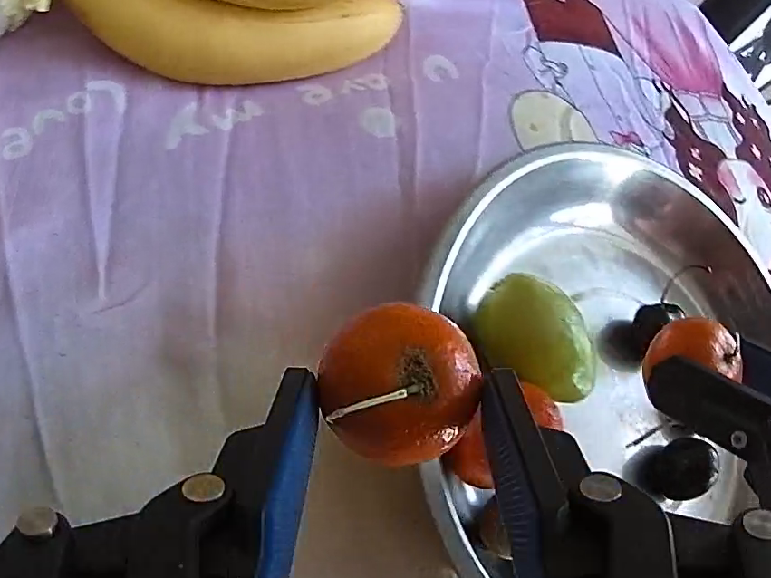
[request] Could you tell me how far apart the purple cartoon tablecloth located at column 171, row 255 and the tangerine located at column 399, row 383 really are in inches? Format: JSON
[reply] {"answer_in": 4}
[request] Let me know whether the tangerine located at column 399, row 383 exceeds 0.8 inches in width. Format: JSON
[reply] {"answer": true}
[request] Which lies at the greater depth: the steel bowl located at column 588, row 178 or the tangerine located at column 399, row 383? Format: JSON
[reply] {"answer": "steel bowl"}
[request] Give me the range from the camera to the purple cartoon tablecloth located at column 171, row 255. (in inches) Format: JSON
[reply] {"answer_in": 7}
